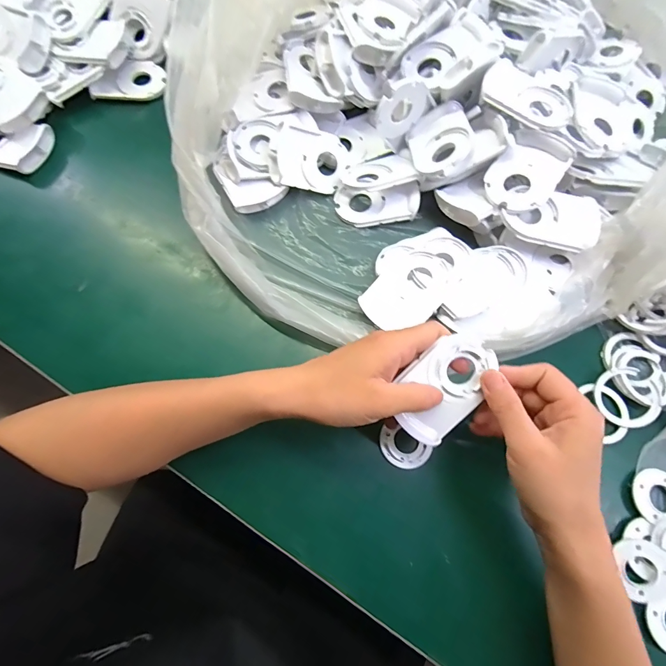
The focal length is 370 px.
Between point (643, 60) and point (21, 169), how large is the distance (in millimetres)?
722

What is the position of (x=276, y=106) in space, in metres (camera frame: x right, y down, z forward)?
(-0.060, -0.240, 0.387)

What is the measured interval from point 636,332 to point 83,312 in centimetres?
51.9

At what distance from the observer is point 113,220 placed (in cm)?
36.8

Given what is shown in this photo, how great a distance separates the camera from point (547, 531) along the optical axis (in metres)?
0.23

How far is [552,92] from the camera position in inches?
13.92

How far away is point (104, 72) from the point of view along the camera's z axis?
0.40 meters

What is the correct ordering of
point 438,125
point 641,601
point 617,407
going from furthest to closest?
1. point 438,125
2. point 617,407
3. point 641,601

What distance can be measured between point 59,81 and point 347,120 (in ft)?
1.03

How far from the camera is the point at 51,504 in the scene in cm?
24.8

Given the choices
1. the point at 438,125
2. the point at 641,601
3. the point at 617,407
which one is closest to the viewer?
the point at 641,601

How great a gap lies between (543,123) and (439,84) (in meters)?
0.10

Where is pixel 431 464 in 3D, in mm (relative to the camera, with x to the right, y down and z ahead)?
(86, 114, 320)

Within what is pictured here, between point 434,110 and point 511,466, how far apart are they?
1.110 feet

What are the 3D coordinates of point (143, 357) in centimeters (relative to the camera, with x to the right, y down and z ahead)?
(-17.2, 2.2, 33.3)

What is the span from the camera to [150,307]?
1.127 ft

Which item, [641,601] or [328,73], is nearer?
[641,601]

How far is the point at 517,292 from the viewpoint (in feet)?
1.07

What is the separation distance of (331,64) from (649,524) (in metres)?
0.50

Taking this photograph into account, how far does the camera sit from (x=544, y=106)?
346 mm

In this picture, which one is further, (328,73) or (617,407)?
(328,73)

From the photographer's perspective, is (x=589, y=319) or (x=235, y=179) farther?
(x=235, y=179)

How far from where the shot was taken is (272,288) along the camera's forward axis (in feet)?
1.07
